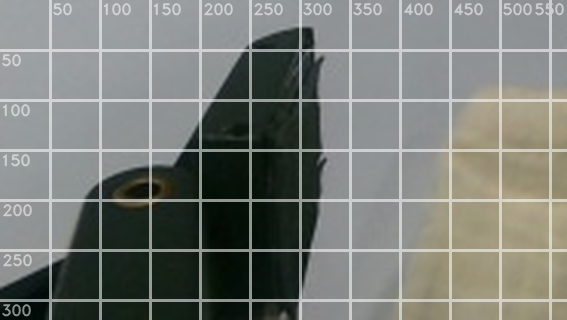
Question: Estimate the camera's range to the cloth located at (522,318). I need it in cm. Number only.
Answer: 14.7

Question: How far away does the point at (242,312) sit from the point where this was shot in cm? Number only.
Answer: 8.4

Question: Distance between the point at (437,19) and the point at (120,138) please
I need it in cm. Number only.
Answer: 9.8

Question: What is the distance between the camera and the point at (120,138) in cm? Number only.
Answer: 19.1

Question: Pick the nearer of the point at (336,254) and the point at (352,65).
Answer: point at (336,254)

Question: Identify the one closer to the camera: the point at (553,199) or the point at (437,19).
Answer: point at (553,199)

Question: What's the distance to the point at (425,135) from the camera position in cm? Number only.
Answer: 17.7

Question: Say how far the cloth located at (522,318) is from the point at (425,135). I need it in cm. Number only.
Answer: 5.5

